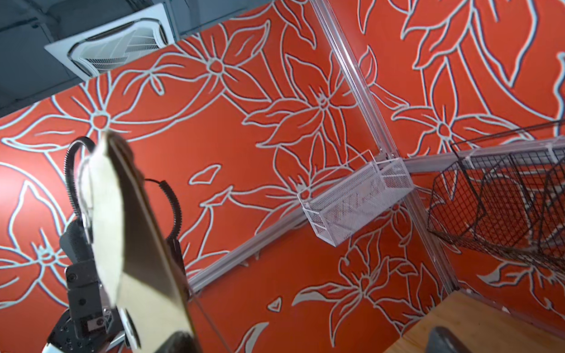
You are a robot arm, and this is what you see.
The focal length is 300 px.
- 3D dist pixel 243,288 to pixel 343,279: 11 inches
- pixel 343,279 z distance from camera: 34 inches
- pixel 346,58 depth (from camera): 33 inches
- camera range to pixel 250,130: 32 inches
- nearest pick (pixel 377,285, pixel 514,268): pixel 514,268
